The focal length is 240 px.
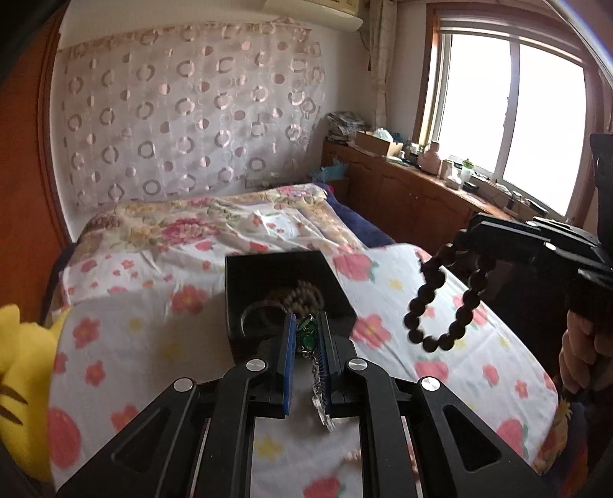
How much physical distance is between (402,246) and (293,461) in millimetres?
433

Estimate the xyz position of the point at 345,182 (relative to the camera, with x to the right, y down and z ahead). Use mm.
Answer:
(321, -646, 1861)

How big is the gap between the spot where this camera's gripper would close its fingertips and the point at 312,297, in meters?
0.159

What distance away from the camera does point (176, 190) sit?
66.05 inches

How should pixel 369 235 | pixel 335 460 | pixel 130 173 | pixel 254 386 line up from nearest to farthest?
1. pixel 254 386
2. pixel 335 460
3. pixel 369 235
4. pixel 130 173

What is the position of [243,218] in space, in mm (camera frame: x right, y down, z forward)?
(-293, -195, 1056)

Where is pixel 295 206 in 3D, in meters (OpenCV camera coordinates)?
(-0.056, -0.285, 1.215)

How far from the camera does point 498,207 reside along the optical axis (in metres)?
1.116

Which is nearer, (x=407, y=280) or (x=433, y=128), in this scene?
(x=407, y=280)

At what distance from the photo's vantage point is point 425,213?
1.333 metres

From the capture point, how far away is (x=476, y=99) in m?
1.126

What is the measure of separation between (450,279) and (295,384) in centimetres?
34.8

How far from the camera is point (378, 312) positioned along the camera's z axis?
31.0 cm

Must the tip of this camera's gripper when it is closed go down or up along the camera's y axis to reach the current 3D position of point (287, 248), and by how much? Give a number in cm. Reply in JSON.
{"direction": "up", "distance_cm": 7.9}

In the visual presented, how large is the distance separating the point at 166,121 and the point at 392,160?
173.6cm

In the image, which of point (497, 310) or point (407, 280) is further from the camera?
point (497, 310)

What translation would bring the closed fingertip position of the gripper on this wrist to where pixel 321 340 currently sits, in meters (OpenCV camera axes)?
(0.007, -0.001, -0.034)

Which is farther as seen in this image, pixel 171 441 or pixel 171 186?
pixel 171 186

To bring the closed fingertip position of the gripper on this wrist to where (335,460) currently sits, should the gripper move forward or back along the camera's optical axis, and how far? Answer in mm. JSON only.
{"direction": "forward", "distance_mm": 21}

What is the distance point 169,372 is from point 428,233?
1.503 meters

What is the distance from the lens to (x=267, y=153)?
1.874 metres

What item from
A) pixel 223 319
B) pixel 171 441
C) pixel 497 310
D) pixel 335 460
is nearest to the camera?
pixel 171 441

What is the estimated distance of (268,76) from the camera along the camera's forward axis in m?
1.462

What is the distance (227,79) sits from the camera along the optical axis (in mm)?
1340

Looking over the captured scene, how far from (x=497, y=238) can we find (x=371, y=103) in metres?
2.274

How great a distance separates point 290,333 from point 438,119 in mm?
2178

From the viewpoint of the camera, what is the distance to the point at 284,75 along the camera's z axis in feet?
4.929
